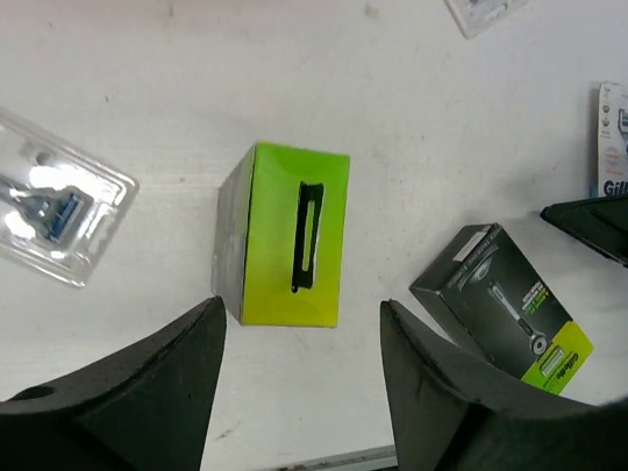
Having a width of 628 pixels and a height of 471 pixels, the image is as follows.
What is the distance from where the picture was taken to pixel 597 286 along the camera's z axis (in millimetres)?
545

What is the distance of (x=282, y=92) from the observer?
0.434 metres

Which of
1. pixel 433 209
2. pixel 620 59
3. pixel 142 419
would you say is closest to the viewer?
pixel 142 419

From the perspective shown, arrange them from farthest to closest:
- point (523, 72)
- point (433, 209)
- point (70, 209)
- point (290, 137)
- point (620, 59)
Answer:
1. point (620, 59)
2. point (523, 72)
3. point (433, 209)
4. point (290, 137)
5. point (70, 209)

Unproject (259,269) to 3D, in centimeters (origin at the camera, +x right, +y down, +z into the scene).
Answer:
(-2.8, 1.8, 23.9)

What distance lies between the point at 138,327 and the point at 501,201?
0.395 metres

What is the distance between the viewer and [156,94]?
400 mm

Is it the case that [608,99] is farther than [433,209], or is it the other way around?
[608,99]

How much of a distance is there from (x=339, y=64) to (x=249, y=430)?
35.9cm

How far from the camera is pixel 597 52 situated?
1.815ft

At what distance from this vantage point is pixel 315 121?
443mm

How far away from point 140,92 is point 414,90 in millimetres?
267

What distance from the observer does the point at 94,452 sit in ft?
0.212

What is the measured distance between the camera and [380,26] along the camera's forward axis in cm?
46.7

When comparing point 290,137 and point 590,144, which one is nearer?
point 290,137

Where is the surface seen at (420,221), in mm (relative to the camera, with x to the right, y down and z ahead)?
(110, -14, 474)

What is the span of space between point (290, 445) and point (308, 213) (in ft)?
0.915

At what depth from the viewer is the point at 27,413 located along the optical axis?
0.179 feet

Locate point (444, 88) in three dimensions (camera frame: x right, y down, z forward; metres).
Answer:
(0.139, -0.155, 0.487)

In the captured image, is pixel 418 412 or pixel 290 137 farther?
pixel 290 137

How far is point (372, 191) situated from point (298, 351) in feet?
0.569

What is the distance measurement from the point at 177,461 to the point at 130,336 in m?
0.316

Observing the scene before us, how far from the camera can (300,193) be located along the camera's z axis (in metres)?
0.247
